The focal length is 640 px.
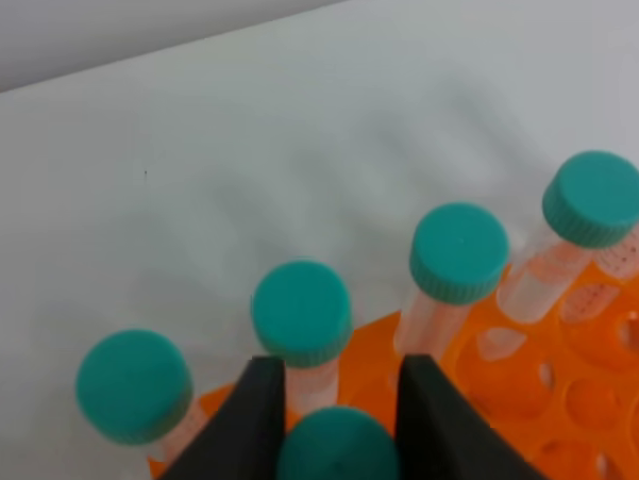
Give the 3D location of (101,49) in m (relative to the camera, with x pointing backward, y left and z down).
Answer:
(-0.342, 0.114, -0.099)

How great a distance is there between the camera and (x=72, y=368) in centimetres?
25.3

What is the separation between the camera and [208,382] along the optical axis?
0.823 feet

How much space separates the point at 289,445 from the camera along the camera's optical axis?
0.346 ft

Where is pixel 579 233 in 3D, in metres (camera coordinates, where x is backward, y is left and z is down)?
(-0.149, -0.060, -0.001)

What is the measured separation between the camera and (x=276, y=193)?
0.29 meters

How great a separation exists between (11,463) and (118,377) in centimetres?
13.5

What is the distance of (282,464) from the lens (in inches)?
4.09

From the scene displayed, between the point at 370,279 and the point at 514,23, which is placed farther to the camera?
the point at 514,23

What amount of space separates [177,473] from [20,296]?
0.21 m

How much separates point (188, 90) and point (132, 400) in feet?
0.73

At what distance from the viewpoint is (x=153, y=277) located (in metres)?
0.27

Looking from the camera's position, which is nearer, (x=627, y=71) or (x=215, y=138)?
(x=215, y=138)

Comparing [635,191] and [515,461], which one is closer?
[515,461]

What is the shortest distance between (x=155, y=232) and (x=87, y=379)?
157 millimetres

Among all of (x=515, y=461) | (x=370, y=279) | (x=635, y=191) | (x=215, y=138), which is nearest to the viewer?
(x=515, y=461)

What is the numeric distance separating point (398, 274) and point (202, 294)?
3.27 inches

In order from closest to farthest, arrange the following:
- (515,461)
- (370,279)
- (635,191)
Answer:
1. (515,461)
2. (635,191)
3. (370,279)

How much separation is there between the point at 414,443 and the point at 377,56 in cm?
26.7

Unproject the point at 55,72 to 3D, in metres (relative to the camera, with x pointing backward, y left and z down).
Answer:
(-0.344, 0.138, -0.088)

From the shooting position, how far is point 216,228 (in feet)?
0.94

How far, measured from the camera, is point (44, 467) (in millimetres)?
235

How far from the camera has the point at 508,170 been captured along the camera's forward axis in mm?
303
